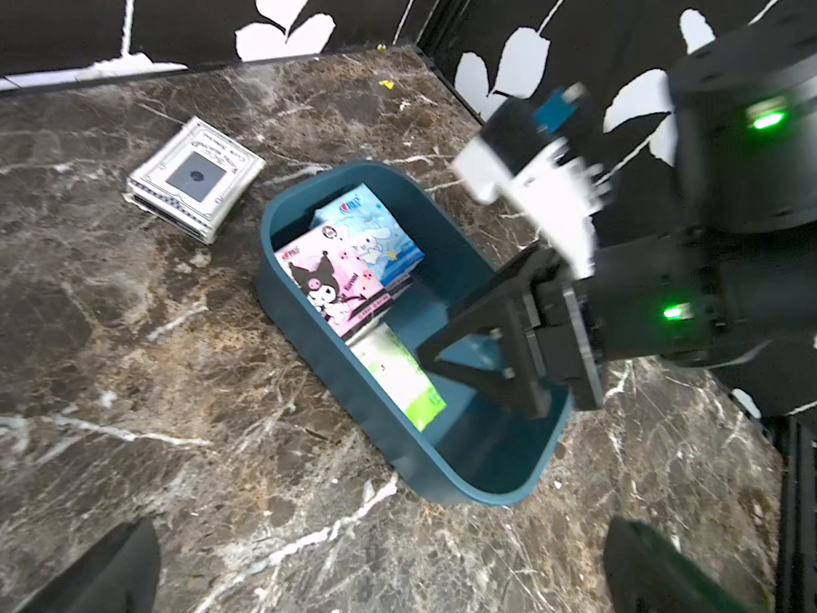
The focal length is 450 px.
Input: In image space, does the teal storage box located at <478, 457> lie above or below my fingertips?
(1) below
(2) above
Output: 2
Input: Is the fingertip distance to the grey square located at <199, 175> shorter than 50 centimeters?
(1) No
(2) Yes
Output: 2
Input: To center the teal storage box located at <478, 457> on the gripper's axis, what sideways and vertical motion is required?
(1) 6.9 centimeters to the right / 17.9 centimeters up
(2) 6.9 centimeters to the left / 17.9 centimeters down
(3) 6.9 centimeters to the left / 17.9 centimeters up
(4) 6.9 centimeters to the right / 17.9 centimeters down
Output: 4
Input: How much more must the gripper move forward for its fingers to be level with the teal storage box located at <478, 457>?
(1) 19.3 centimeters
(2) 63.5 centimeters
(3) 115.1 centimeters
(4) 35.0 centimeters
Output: 1
